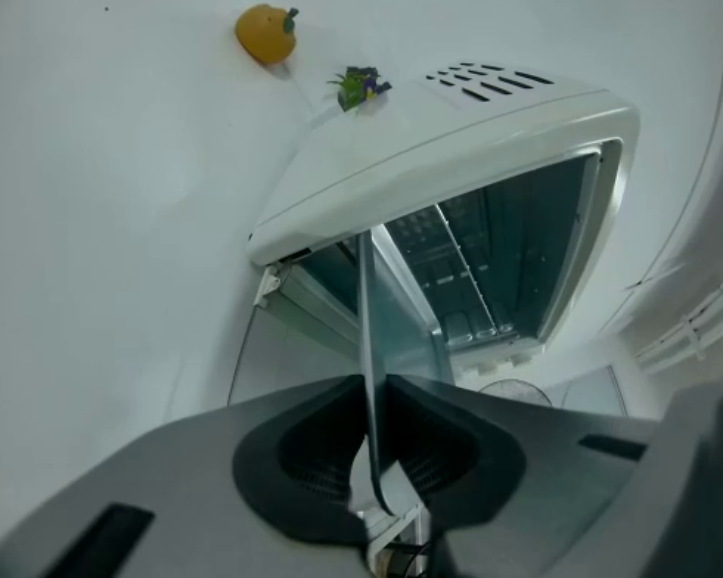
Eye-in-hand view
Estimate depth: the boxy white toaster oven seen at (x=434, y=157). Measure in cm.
8.9 cm.
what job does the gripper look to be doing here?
moving the appliance's door
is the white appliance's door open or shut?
open
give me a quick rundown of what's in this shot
A gripper has its fingers around the edge of a panel in front of a white vented appliance with a dark ridged interior, with a small green plant-like item and an orange fruit-like object nearby on a white surface.
